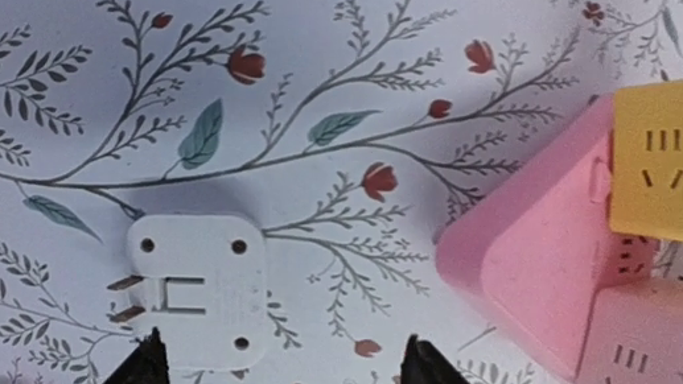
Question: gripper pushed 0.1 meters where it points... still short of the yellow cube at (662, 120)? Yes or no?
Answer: no

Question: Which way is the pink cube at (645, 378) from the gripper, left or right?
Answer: right

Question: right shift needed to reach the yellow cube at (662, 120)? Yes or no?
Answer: yes

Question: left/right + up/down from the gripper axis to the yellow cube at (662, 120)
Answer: 0.139 meters right / 0.038 meters up

